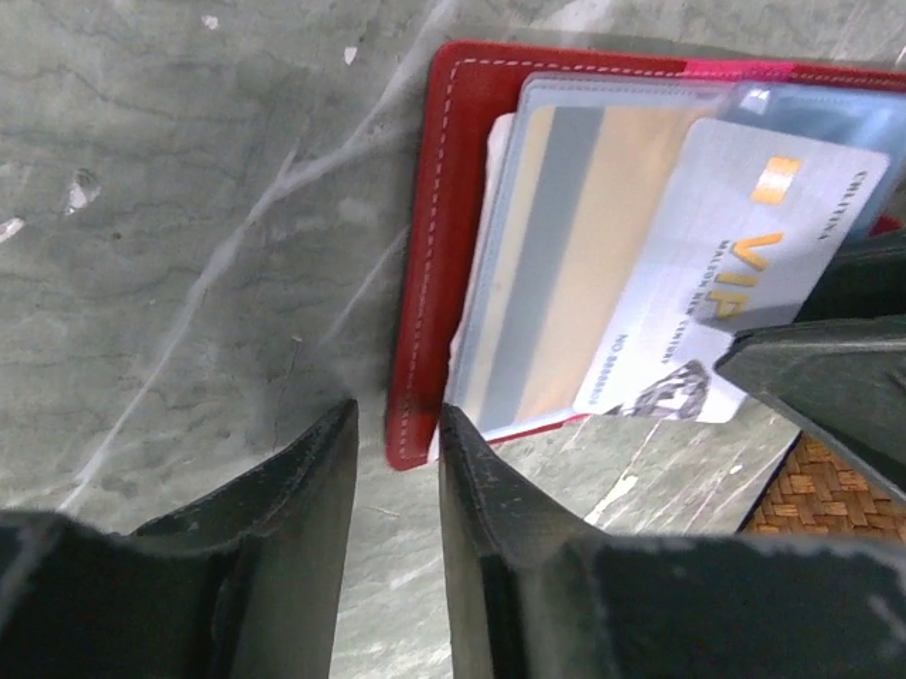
To be level with the red wallet, the gripper must still advance 2.9 centimeters.
To be level with the woven basket at column 821, row 501, the gripper must still advance 4.6 centimeters.
The left/right displacement of the woven basket at column 821, row 501 relative to the tool tip is 19.7 centimeters right.
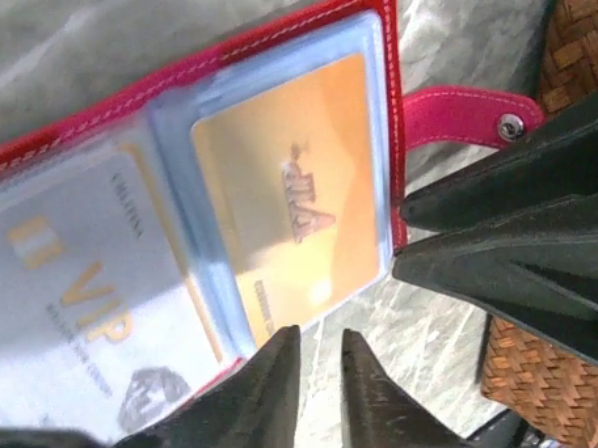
To be level with the tan-orange credit card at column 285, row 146, the gripper must still advance 4.4 centimeters.
The left/right displacement of the tan-orange credit card relative to the tool tip is 1.0 centimeters left.
